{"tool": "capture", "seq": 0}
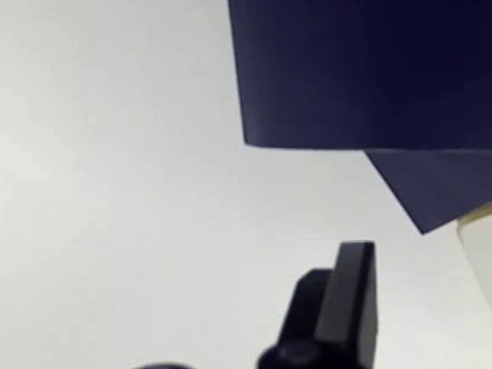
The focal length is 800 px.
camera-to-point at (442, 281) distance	0.22 m
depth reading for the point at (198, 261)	0.25 m
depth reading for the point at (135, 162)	0.24 m
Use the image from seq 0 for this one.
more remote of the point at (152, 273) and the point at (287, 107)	the point at (152, 273)
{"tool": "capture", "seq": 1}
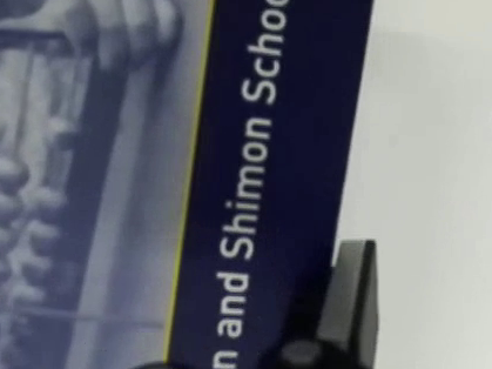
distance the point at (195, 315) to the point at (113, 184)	0.03 m
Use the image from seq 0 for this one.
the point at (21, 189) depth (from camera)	0.26 m
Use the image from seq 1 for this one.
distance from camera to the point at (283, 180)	0.15 m
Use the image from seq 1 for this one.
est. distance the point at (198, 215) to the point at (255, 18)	0.04 m
